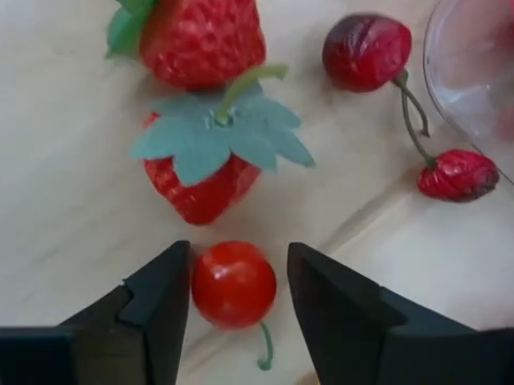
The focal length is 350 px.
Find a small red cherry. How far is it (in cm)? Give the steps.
Location: (231, 282)
Edges: (193, 302), (271, 306)
Size in pixels = sqrt((271 - 193)**2 + (306 - 302)**2) = 78 px
Physical size ~ 2.1 cm
Distance = focal length * physical size / size in pixels = 350 * 2.1 / 78 = 9.4 cm
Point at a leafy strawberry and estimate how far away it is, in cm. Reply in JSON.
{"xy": [205, 160], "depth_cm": 7.5}
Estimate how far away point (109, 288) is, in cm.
10.7
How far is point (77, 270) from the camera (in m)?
0.104
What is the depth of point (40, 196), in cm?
9.9
